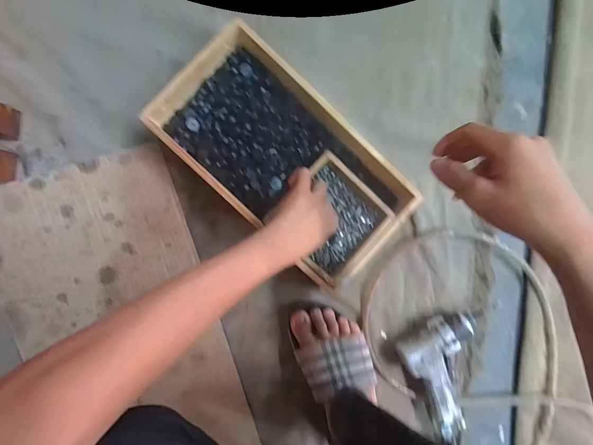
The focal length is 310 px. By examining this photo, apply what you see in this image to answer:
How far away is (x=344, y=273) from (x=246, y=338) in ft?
0.66

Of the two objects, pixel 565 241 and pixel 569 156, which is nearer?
pixel 565 241

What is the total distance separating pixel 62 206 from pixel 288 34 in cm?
45.1

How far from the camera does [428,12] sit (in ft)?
1.75

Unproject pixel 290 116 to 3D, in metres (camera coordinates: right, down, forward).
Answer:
(-0.008, -0.161, 0.475)

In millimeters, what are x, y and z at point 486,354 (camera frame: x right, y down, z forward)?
(330, 228, 542)

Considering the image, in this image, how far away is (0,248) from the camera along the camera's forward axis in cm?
47.0

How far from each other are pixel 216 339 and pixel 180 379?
0.08 m

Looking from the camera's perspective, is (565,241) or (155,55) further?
(155,55)

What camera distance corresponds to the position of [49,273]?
0.48 m

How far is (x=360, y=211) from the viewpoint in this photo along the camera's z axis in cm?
47.1

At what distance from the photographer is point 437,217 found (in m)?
0.53

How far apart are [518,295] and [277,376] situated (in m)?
0.43

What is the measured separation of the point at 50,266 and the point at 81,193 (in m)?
0.12

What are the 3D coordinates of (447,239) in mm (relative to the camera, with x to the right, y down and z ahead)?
(256, 28, 532)

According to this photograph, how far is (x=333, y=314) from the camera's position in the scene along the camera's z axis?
1.636 ft

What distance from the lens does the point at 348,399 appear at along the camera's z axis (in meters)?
0.38

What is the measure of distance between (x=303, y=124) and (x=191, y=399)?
46.7 centimetres

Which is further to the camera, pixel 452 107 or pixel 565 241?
pixel 452 107

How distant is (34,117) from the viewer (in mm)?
475

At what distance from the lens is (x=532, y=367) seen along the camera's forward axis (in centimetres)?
54.5

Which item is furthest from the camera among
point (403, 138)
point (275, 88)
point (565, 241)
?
point (403, 138)

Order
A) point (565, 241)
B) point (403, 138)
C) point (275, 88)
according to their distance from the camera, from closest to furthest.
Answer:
point (565, 241), point (275, 88), point (403, 138)
